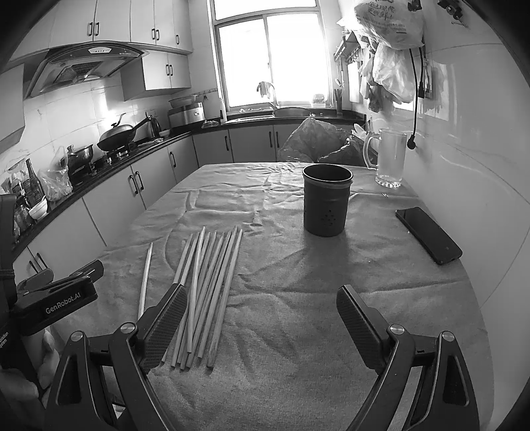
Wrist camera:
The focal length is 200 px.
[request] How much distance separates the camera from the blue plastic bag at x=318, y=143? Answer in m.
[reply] 0.826
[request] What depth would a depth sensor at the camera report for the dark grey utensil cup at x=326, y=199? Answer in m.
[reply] 0.287
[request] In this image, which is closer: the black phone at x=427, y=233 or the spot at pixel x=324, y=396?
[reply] spot at pixel x=324, y=396
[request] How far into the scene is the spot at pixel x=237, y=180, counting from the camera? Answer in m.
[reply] 0.564
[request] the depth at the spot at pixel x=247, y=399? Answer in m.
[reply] 0.139
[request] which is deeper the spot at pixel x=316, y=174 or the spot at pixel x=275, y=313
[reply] spot at pixel x=316, y=174
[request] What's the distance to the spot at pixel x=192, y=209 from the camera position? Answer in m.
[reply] 0.449
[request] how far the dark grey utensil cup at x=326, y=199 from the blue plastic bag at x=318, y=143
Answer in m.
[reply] 0.657
